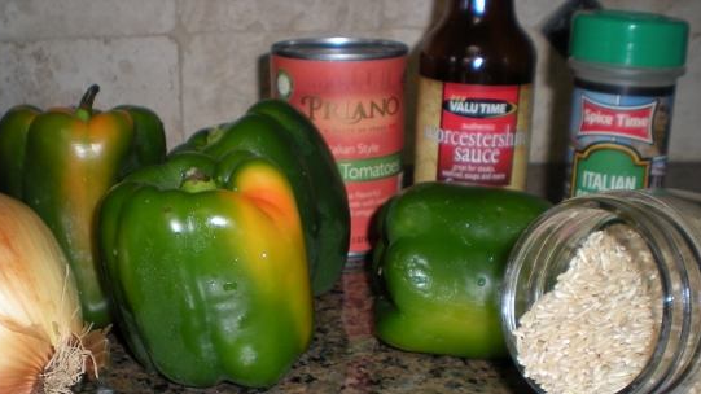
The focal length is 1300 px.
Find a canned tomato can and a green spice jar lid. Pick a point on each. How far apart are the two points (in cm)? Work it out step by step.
Canned tomato can: at (351, 114), depth ≈ 68.6 cm
Green spice jar lid: at (629, 38), depth ≈ 63.0 cm
Gap in the image plane ≈ 13.5 cm
Depth gap = 68.6 - 63.0 = 5.6 cm
Total distance = √(gap in the image plane² + depth gap²) = √(13.5² + 5.6²) = 14.6 cm
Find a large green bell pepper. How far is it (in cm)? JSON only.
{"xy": [75, 174], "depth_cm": 62.7}
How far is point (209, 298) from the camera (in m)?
0.589
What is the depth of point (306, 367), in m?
0.635
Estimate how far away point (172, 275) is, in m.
0.584
